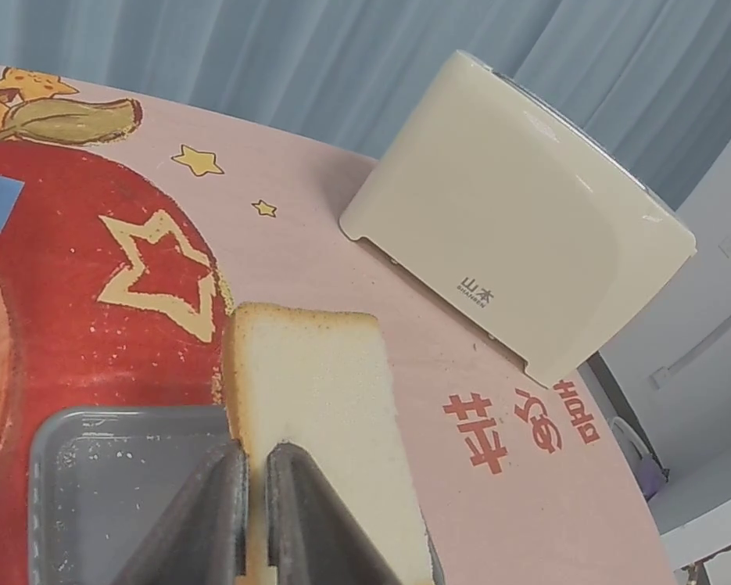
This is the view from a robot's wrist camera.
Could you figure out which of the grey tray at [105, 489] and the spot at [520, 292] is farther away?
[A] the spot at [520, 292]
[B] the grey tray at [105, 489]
[A] the spot at [520, 292]
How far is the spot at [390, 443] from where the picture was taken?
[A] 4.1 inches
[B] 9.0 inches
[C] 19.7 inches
[A] 4.1 inches
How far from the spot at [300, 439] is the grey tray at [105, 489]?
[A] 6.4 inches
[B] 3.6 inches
[B] 3.6 inches
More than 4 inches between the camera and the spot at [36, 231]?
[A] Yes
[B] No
[A] Yes
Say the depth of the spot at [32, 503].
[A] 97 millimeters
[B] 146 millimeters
[A] 97 millimeters
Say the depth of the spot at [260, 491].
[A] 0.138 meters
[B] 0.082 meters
[B] 0.082 meters
